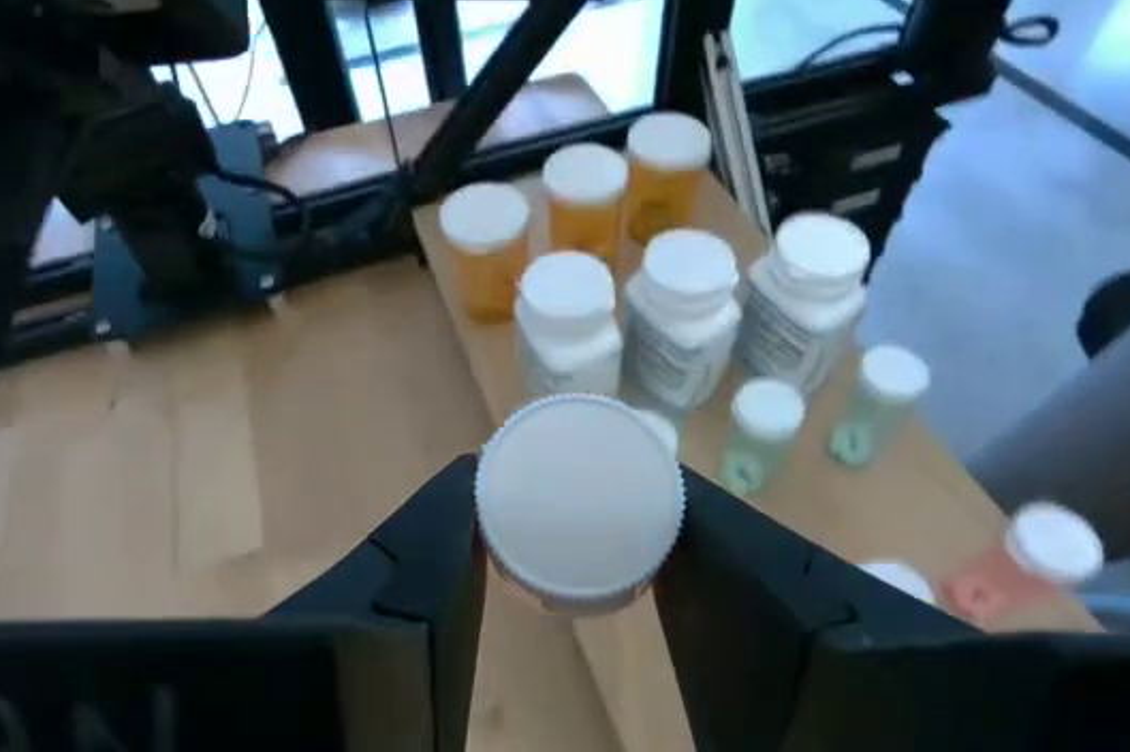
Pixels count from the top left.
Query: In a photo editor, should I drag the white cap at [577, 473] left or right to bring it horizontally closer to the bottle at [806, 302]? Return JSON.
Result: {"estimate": "right"}
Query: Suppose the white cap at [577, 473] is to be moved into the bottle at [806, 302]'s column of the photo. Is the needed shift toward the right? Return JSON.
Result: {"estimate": "yes"}
